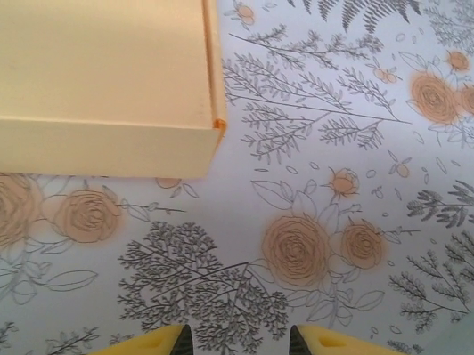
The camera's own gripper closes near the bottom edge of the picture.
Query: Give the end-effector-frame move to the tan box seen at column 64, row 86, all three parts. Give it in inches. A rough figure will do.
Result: It's 3 inches to the left, 2 inches up and 3 inches forward.
